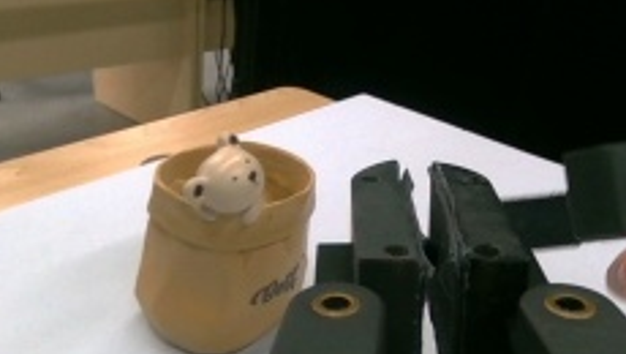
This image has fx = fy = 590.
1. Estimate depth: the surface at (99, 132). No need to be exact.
The depth is 212cm.
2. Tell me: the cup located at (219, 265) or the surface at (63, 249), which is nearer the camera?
The cup located at (219, 265), I think.
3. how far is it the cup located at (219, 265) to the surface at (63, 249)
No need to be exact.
13cm
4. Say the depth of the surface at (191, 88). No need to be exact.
About 195cm.
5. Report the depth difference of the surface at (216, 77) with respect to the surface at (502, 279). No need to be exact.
Roughly 189cm.
